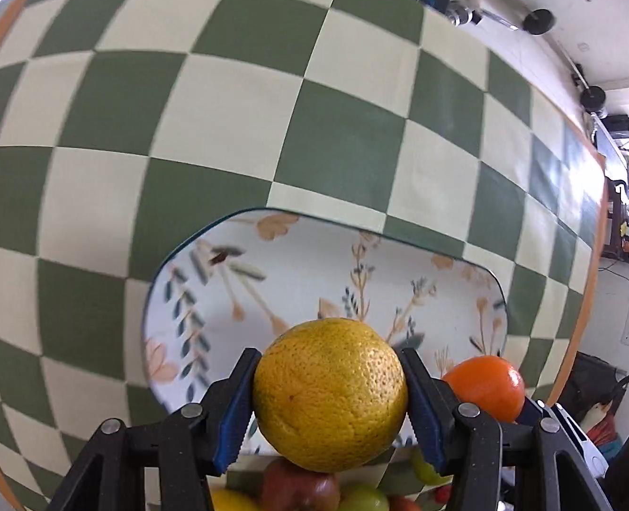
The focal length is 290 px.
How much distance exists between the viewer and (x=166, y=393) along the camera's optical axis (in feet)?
0.456

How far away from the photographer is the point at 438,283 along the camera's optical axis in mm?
194

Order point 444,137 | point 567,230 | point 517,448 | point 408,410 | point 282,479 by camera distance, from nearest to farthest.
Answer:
point 517,448, point 408,410, point 282,479, point 444,137, point 567,230

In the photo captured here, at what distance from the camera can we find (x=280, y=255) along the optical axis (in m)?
0.163

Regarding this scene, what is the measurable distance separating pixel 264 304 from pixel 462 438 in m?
0.130

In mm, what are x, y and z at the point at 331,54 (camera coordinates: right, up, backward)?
(10, 140, -166)

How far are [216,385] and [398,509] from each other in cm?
28.2

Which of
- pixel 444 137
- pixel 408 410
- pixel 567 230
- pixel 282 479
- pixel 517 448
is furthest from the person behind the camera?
pixel 567 230

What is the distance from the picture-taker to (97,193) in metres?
0.139

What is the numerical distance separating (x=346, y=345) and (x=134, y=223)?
0.140m

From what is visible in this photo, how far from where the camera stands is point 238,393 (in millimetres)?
85

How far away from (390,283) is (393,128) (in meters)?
0.108

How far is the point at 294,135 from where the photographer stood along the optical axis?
0.551ft

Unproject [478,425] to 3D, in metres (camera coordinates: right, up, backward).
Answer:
(0.046, -0.047, -0.061)

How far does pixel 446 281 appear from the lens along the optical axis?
0.194 meters

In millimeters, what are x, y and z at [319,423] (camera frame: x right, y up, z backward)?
(1, -51, -79)

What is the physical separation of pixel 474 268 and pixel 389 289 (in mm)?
66

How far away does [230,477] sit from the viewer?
0.603ft

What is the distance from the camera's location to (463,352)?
0.711 ft

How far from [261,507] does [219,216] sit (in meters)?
0.231

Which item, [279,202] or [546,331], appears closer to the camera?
[279,202]

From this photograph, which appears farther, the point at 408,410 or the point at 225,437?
the point at 408,410
